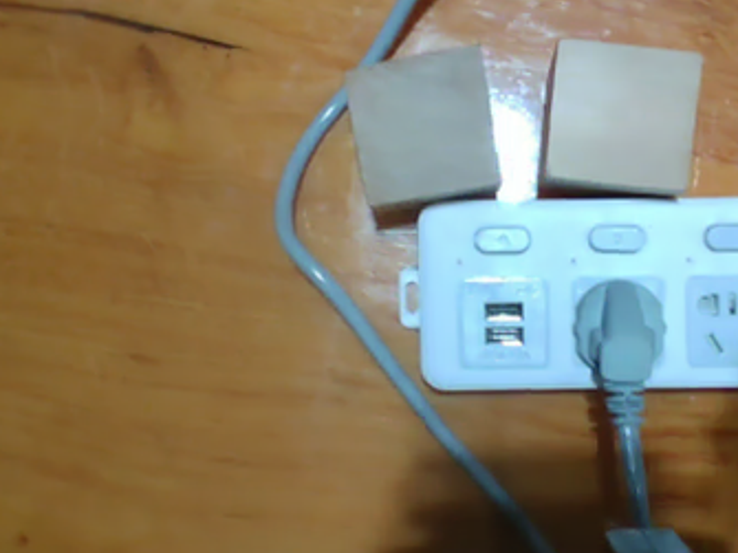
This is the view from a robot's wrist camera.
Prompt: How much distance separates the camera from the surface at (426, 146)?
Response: I'd estimate 34.5 centimetres.

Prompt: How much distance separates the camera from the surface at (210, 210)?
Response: I'd estimate 40.4 centimetres.

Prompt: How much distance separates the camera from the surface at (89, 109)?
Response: I'd estimate 40.9 centimetres.

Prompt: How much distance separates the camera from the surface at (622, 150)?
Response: I'd estimate 34.1 centimetres.

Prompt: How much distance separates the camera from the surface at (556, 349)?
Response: I'd estimate 35.9 centimetres.

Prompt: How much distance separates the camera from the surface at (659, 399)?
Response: I'd estimate 38.4 centimetres.

